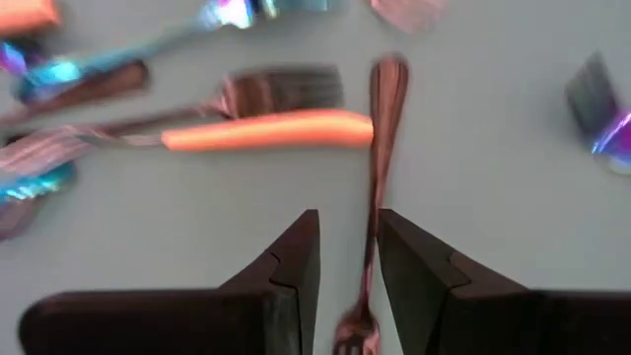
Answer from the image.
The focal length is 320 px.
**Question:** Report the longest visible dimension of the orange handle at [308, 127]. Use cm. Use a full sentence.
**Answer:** Measured end to end, the orange handle at [308, 127] is approximately 11.9 cm.

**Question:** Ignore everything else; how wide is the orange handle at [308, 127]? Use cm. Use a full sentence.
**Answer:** Side to side, the width of the orange handle at [308, 127] is about 1.6 cm.

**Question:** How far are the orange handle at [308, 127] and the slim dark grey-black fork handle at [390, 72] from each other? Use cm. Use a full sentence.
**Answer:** A string stretched from the orange handle at [308, 127] to the slim dark grey-black fork handle at [390, 72] would measure 5.6 cm.

